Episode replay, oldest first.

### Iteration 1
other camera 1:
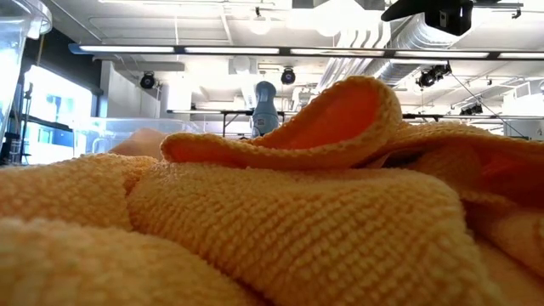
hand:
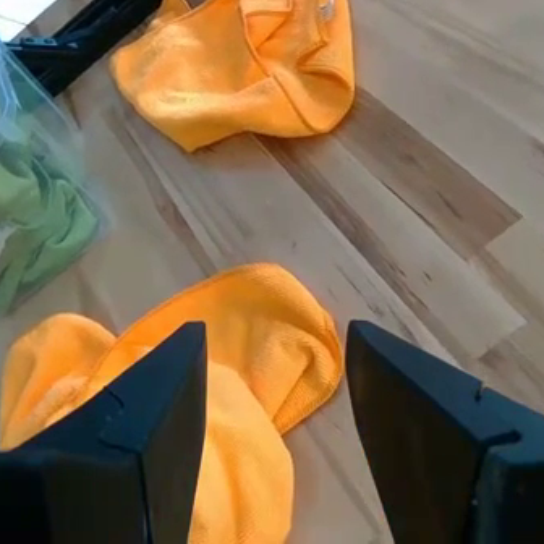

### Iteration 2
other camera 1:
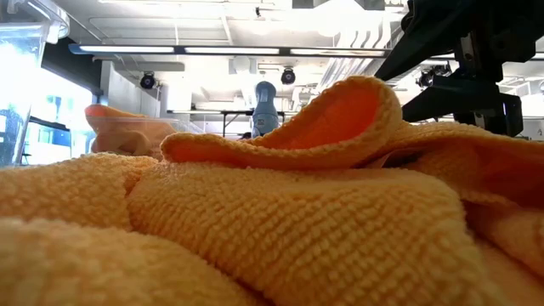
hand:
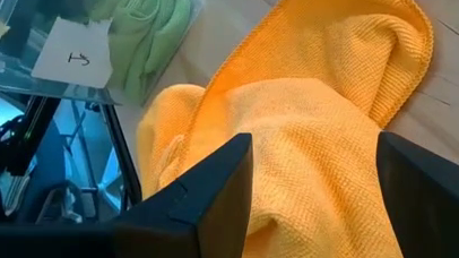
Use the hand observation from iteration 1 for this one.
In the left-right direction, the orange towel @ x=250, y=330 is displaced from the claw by 1 mm left.
